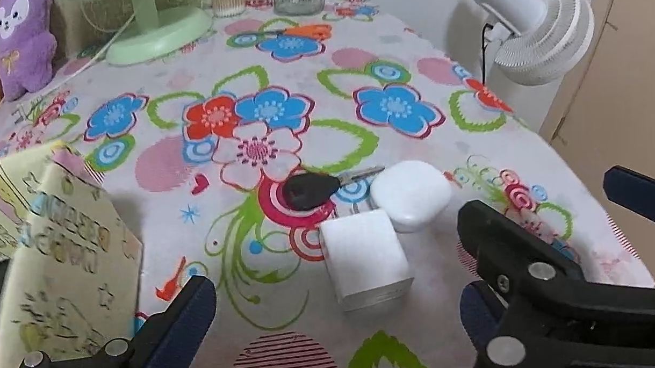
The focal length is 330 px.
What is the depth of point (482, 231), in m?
0.099
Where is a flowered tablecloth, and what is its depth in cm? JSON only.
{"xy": [280, 356], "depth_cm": 15.2}
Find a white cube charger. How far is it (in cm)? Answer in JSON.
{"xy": [365, 261], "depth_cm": 16.6}
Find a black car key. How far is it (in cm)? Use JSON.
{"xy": [309, 189], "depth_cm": 22.3}
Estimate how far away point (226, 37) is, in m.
0.398
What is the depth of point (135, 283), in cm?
16.5
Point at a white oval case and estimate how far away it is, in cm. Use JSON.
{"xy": [411, 194], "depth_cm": 20.3}
